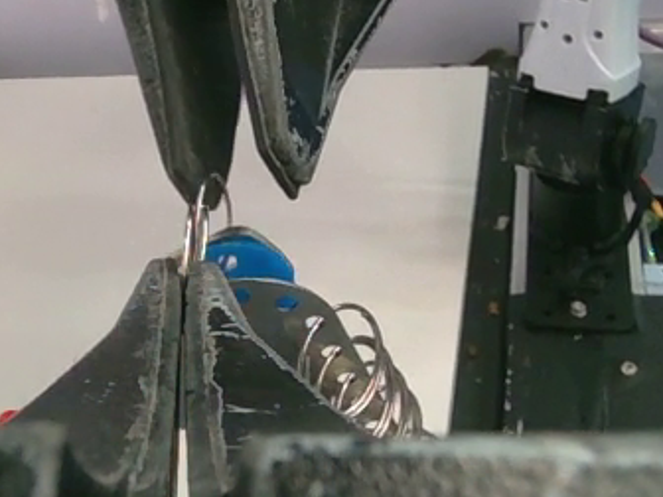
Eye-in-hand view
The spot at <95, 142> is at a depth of 87.8 centimeters.
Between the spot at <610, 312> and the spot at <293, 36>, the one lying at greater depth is the spot at <610, 312>.
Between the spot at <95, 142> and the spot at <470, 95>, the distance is 38.8 centimeters.
